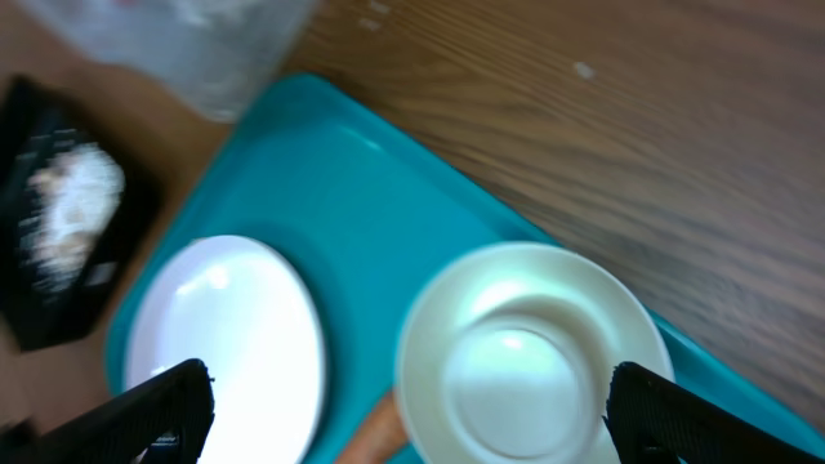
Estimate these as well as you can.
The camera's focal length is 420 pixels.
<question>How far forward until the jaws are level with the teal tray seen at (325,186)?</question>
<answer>Approx. 8.6 in.</answer>
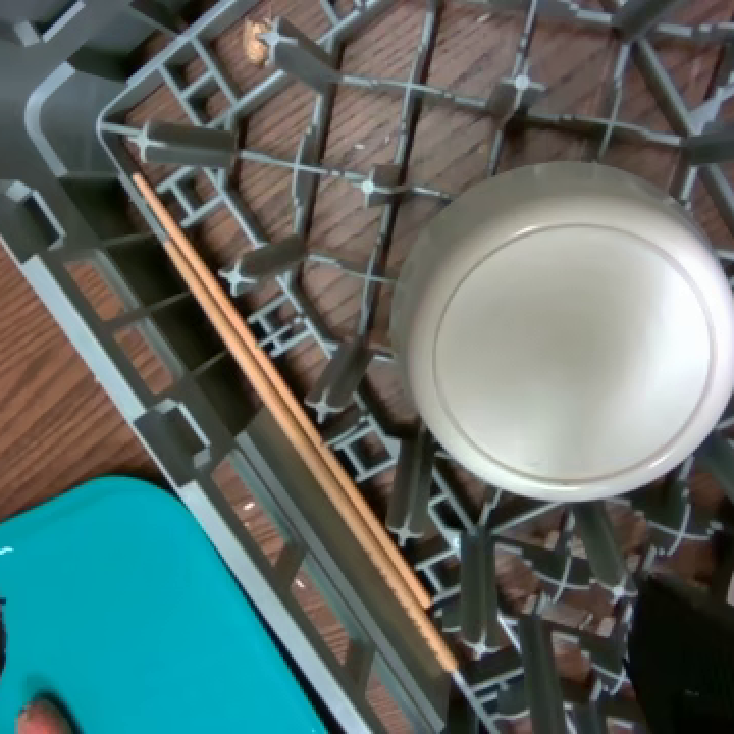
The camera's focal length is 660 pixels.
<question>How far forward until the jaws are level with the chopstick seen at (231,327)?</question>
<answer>Approx. 8.2 in.</answer>
